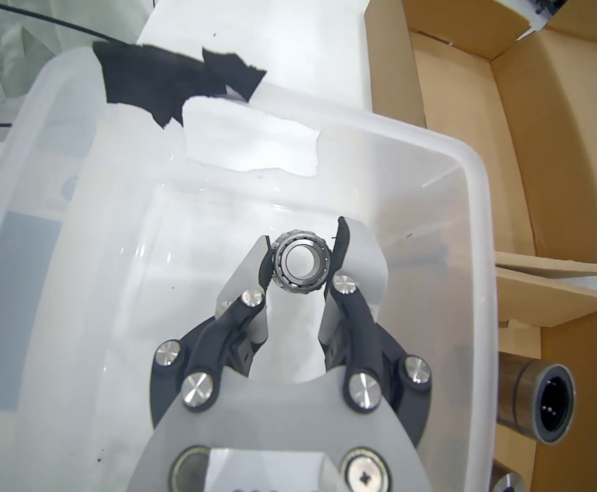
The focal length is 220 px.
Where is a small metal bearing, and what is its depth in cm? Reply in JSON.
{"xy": [299, 284], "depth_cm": 11.9}
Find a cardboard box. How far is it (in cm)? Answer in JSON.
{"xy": [450, 69], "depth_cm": 26.1}
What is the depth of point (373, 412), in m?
0.053
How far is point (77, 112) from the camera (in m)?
0.089
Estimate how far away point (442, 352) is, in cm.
9.9
